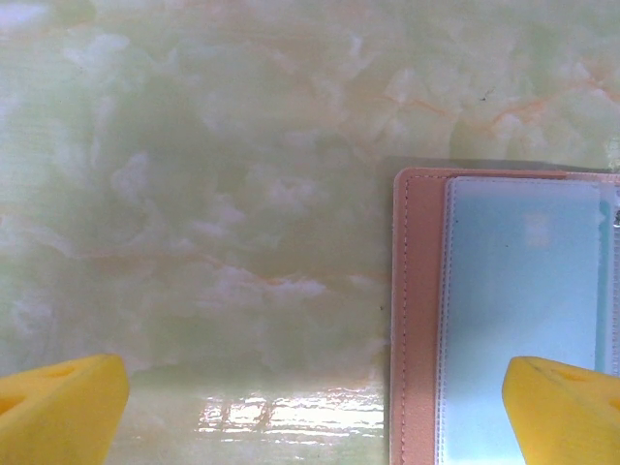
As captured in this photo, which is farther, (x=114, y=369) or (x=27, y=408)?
(x=114, y=369)

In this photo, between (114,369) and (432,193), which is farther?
(432,193)

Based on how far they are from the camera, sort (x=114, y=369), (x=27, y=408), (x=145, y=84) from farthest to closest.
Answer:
(x=145, y=84)
(x=114, y=369)
(x=27, y=408)

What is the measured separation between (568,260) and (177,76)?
0.14 m

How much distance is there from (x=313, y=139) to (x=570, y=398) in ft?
0.31

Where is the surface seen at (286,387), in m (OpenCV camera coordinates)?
(-0.008, 0.051, 0.125)

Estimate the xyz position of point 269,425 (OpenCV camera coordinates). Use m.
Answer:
(-0.013, 0.064, 0.125)

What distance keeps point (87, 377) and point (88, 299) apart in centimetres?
4.9

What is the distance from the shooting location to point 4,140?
0.12m

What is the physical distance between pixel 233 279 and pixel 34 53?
9.3 cm

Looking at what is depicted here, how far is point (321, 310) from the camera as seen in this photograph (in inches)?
4.96

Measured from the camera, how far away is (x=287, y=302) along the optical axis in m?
0.12

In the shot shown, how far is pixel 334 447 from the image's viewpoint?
12.7 cm

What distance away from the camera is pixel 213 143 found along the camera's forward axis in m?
0.12

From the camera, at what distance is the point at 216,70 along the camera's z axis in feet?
0.40

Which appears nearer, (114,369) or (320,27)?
(114,369)

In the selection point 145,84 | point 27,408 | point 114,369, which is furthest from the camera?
point 145,84

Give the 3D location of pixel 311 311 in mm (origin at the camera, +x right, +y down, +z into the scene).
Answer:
(0, 26, 126)

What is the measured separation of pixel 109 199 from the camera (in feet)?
0.39

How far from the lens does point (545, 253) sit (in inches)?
4.84

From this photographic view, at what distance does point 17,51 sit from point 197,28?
0.06m

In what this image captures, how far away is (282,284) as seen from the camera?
0.409ft

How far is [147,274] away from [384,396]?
88 mm
